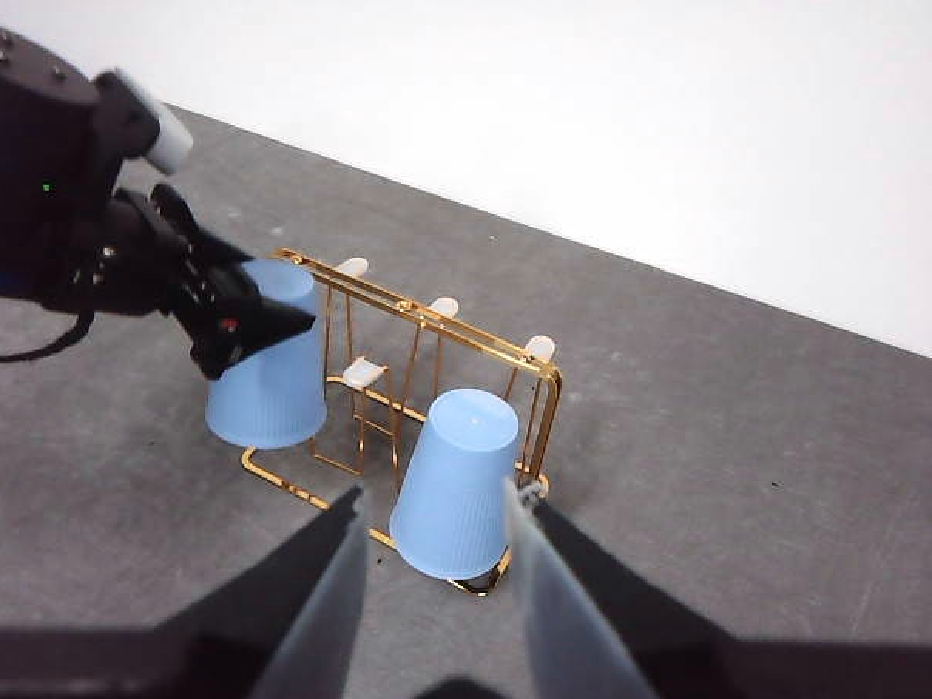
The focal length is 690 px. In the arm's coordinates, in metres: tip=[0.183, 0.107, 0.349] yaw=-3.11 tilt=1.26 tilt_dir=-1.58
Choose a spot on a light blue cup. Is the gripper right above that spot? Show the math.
Light blue cup: pixel (446, 520)
Where the gripper would land: below the picture
Gap right in the picture: about 0.030 m
Gap up in the picture: about 0.185 m
Picture right, in the arm's axes = (cos(yaw), sin(yaw)) = (cos(-3.11), sin(-3.11)) = (-1.000, -0.032)
Picture up, in the arm's axes = (-sin(yaw), cos(yaw)) = (0.032, -1.000)
Move = gap right * picture right + gap up * picture up = 0.030 * (-1.000, -0.032) + 0.185 * (0.032, -1.000) = (-0.024, -0.186) m
Target = tip + move = (0.183, 0.107) + (-0.024, -0.186) = (0.159, -0.079) m
Distance to move = sqrt((-0.024)^2 + (-0.186)^2) = 0.188 m
Lined up (within 0.02 m)? 0.188 >= 0.02, so no
